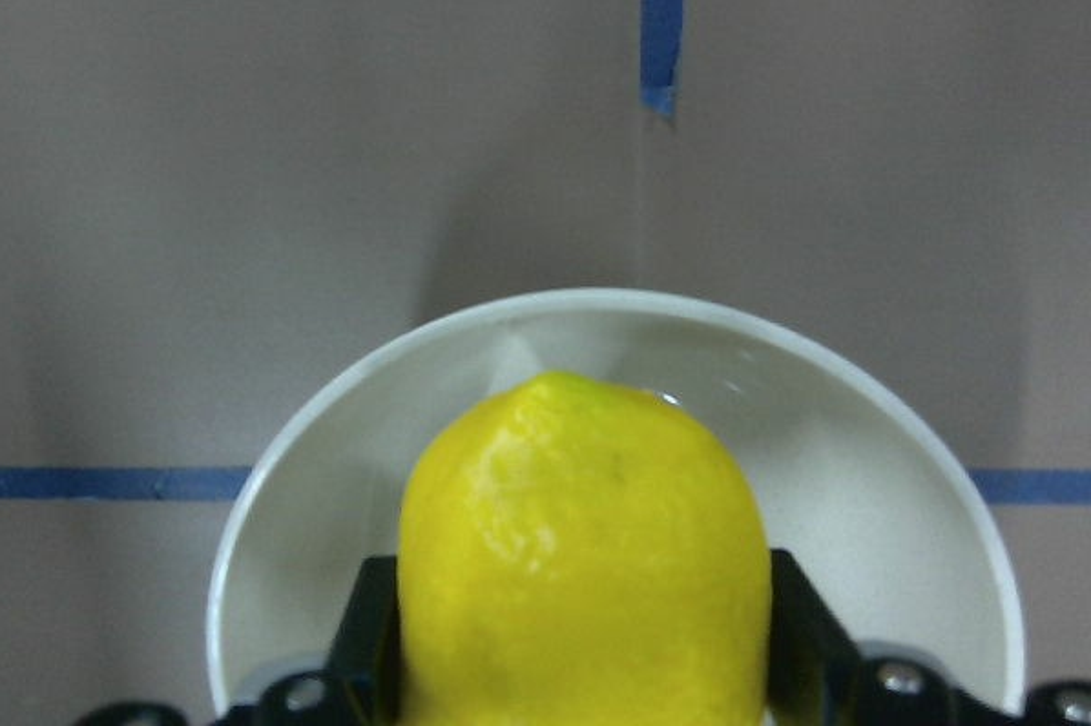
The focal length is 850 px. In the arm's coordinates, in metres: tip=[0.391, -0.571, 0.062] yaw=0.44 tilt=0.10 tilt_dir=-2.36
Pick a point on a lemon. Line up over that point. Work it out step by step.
Lemon: pixel (586, 557)
Going straight down, the gripper lands at: (573, 593)
Error right in the picture ≈ 0.004 m
Error up in the picture ≈ 0.019 m
Picture right, in the arm's axes = (cos(yaw), sin(yaw)) = (cos(0.44), sin(0.44)) = (0.905, 0.426)
Picture up, in the arm's axes = (-sin(yaw), cos(yaw)) = (-0.426, 0.905)
Move = error right × picture right + error up × picture up = 0.004 × (0.905, 0.426) + 0.019 × (-0.426, 0.905) = (-0.004, 0.019) m
Goal = tip + move = (0.391, -0.571) + (-0.004, 0.019) = (0.387, -0.552) m
Distance to move = √((-0.004)² + 0.019²) = 0.019 m
Lined up before moving (within 0.02 m)? 0.019 < 0.02, so yes
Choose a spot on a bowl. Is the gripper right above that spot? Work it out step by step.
Bowl: pixel (862, 489)
Going straight down, the gripper lands at: (573, 593)
Error right in the picture ≈ 0.065 m
Error up in the picture ≈ 0.005 m
Picture right, in the arm's axes = (cos(yaw), sin(yaw)) = (cos(0.44), sin(0.44)) = (0.905, 0.426)
Picture up, in the arm's axes = (-sin(yaw), cos(yaw)) = (-0.426, 0.905)
Move = error right × picture right + error up × picture up = 0.065 × (0.905, 0.426) + 0.005 × (-0.426, 0.905) = (0.057, 0.032) m
Goal = tip + move = (0.391, -0.571) + (0.057, 0.032) = (0.448, -0.539) m
Distance to move = √(0.057² + 0.032²) = 0.065 m
Lined up (within 0.02 m)? 0.065 ≥ 0.02, so no
